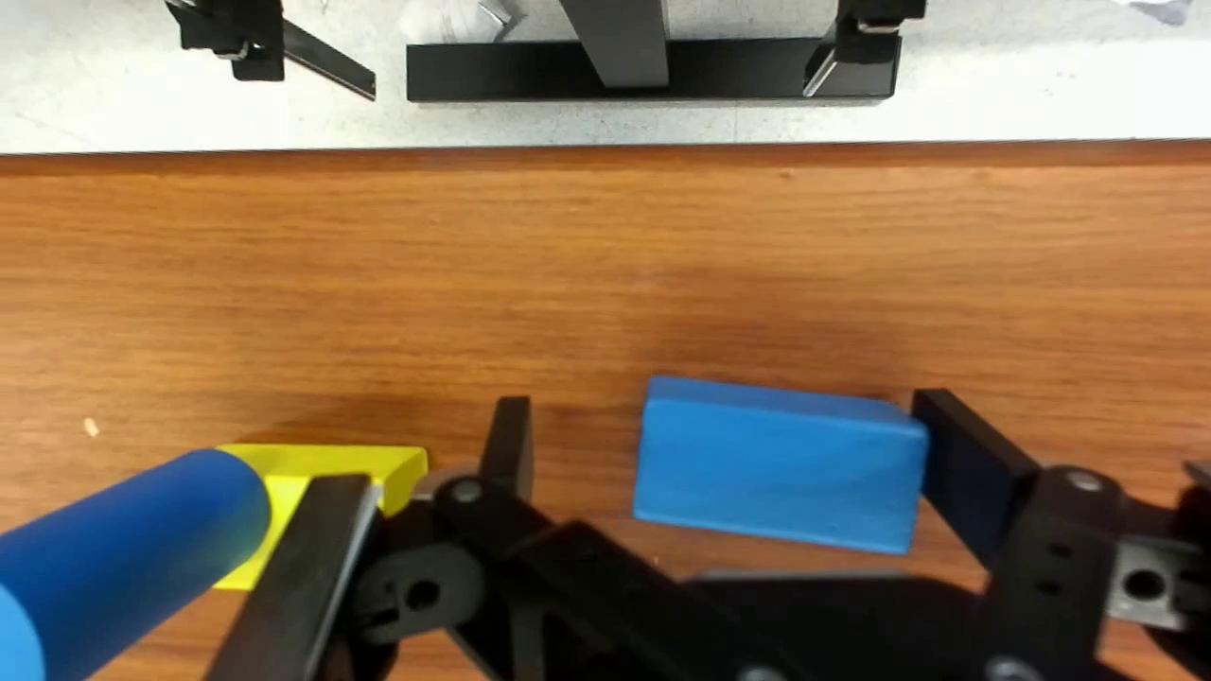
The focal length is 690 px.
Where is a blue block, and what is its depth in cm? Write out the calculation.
Position in the image: (780, 464)
Endpoints: (640, 444), (921, 481)
Apparent span = sqrt((921 - 640)^2 + (481 - 444)^2) = 283 px
Physical span: about 5.9 cm
Depth = focal length * physical span / apparent span = 690 * 5.9 / 283 = 14.4 cm
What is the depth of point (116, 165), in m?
0.201
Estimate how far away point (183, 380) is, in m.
0.204
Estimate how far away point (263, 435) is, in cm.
20.3
